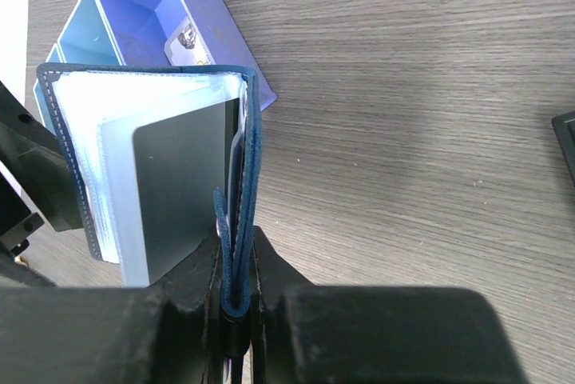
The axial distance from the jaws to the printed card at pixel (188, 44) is 0.211 meters.
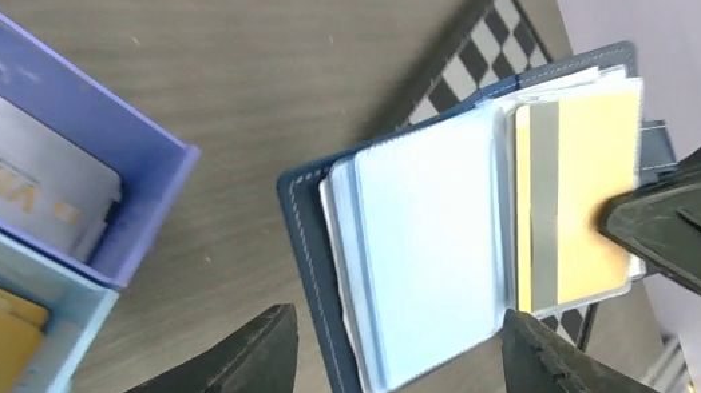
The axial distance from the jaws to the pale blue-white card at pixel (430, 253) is 0.051 meters.
